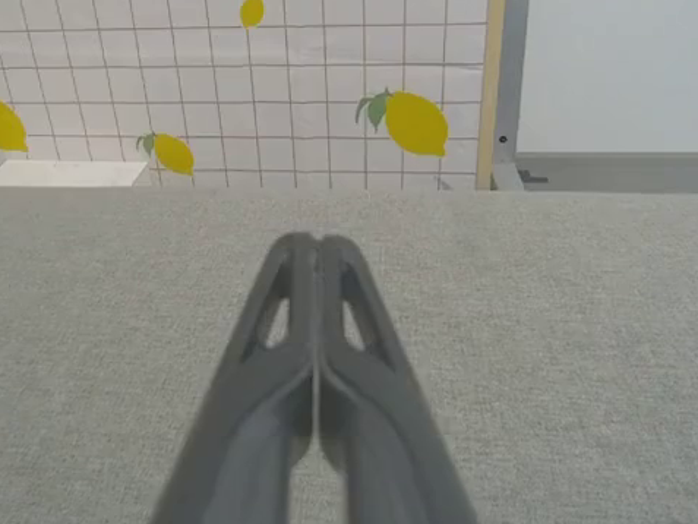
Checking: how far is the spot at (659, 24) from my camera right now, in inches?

Depth: 40.1 in.

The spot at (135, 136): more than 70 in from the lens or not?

no

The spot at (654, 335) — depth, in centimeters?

About 32.3 cm.

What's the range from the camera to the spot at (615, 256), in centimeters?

38.1 cm or so.

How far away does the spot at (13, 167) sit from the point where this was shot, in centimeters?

That's 100.8 cm.

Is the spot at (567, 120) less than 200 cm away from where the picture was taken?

yes

